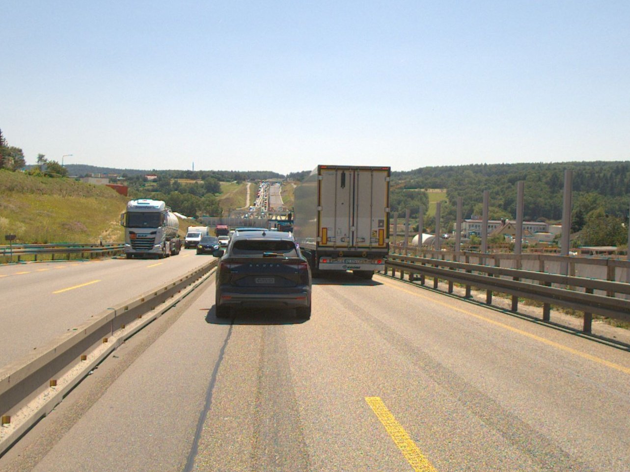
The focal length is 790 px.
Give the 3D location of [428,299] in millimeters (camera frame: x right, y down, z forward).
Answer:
(2951, 1571, 20892)

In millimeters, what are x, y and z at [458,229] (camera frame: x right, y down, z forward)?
(7645, -311, 42816)

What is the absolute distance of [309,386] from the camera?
27.1ft

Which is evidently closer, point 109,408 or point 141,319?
point 109,408

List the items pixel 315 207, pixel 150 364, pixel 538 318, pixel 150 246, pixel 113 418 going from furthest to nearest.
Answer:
pixel 150 246, pixel 315 207, pixel 538 318, pixel 150 364, pixel 113 418

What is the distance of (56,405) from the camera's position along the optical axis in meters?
6.89

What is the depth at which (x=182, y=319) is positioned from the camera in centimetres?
1472

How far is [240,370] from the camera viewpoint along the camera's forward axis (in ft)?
29.4

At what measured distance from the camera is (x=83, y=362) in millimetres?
8510

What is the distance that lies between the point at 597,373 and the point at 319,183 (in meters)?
18.7

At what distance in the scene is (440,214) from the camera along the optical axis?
47800 millimetres

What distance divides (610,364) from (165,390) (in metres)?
5.73

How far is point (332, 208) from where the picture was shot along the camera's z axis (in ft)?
91.5

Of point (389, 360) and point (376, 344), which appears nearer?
point (389, 360)

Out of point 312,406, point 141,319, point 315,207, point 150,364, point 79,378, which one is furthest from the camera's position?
point 315,207

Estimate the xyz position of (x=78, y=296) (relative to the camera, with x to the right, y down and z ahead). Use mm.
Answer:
(-5899, 1435, 19491)

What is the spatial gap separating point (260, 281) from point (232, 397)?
635 centimetres

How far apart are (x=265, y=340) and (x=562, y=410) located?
5333mm

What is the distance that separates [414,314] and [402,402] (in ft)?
29.3

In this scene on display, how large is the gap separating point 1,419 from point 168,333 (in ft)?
22.7

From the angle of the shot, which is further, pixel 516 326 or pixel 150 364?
pixel 516 326

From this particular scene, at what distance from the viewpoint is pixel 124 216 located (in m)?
51.6

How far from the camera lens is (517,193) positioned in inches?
1291
